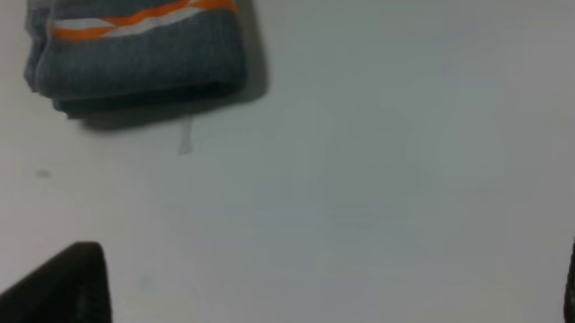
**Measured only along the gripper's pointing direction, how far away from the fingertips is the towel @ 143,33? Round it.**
40 cm ahead.

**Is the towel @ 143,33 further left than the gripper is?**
yes

